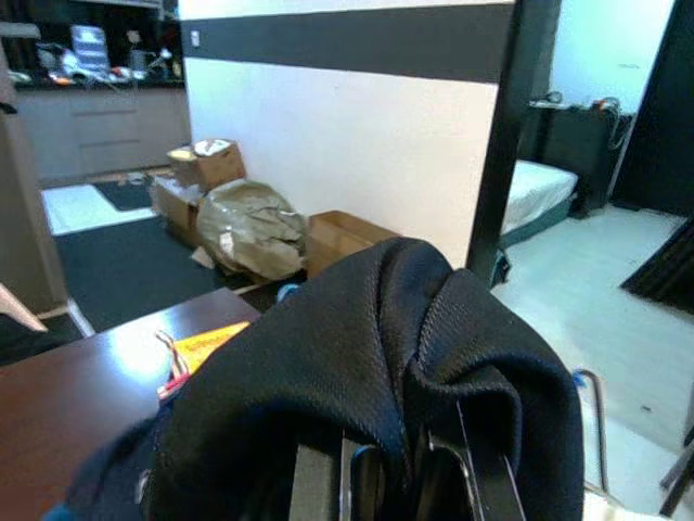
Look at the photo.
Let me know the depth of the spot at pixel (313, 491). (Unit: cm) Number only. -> 6.3
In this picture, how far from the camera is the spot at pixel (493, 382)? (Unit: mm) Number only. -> 73
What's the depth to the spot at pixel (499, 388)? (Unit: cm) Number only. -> 7.2
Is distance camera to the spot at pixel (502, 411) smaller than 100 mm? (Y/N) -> Y
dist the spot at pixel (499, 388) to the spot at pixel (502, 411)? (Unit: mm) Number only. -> 4
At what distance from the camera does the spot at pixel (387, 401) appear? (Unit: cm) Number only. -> 6.9
